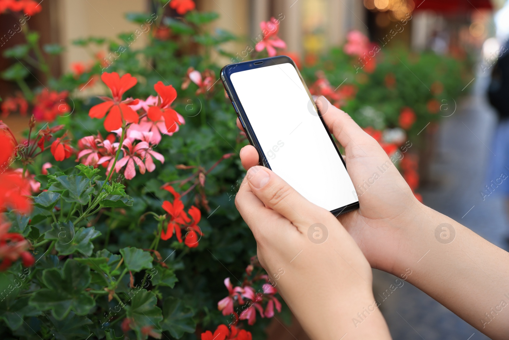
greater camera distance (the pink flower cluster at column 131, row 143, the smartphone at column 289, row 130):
The smartphone.
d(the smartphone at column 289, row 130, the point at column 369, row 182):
8 centimeters.
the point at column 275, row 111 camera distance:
46 centimeters.
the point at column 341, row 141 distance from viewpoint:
47 centimeters.
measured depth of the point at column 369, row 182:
45 centimeters.
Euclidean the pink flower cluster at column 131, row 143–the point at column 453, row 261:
28 centimeters.
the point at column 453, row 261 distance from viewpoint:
44 centimeters.
